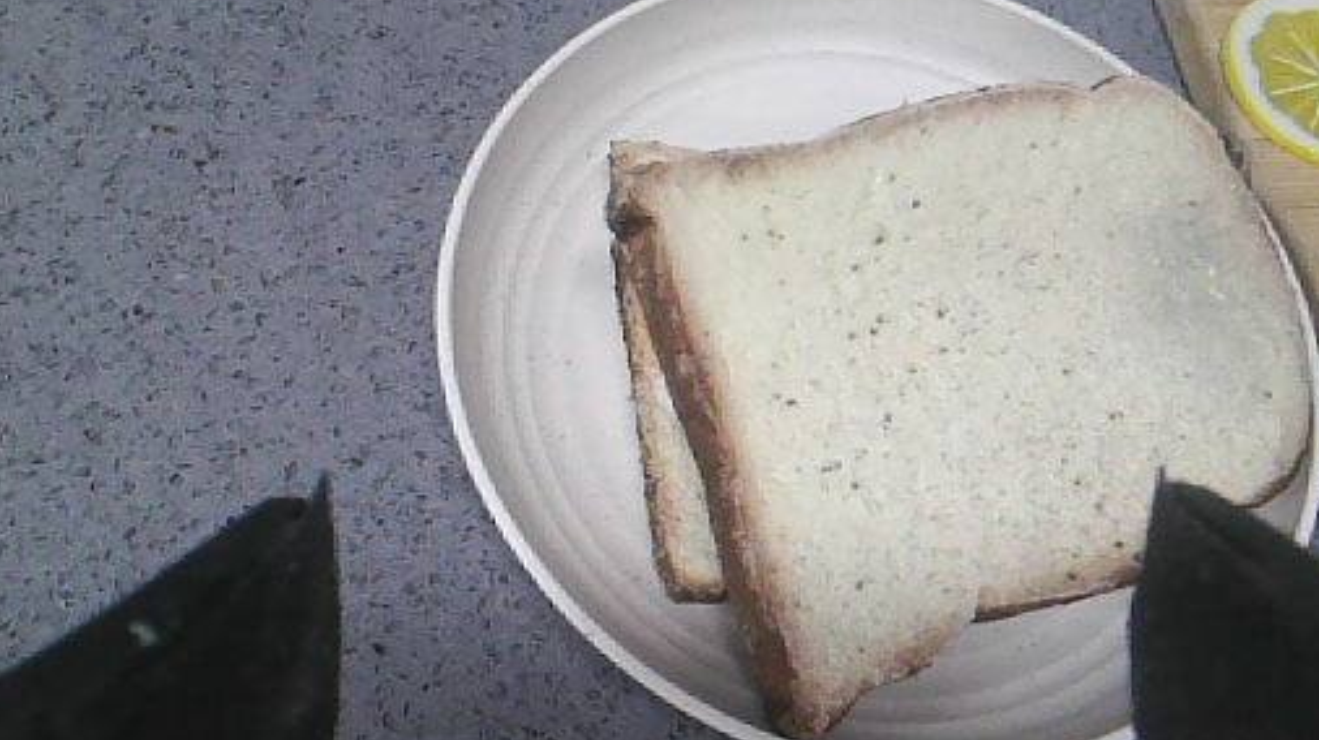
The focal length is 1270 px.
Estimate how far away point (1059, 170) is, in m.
0.275
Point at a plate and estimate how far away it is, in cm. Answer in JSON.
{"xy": [772, 53], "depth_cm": 33.6}
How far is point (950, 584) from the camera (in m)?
0.243
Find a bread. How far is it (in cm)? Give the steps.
Pixel: (947, 321)
Edges: (903, 110), (1062, 600)
Size in the image = √((1062 − 903)² + (600 − 110)²) = 515 px
Physical size ≈ 10.3 cm
Depth = focal length × physical size ÷ size in the image = 1270 × 10.3 ÷ 515 = 25.4 cm
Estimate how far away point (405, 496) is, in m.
0.274
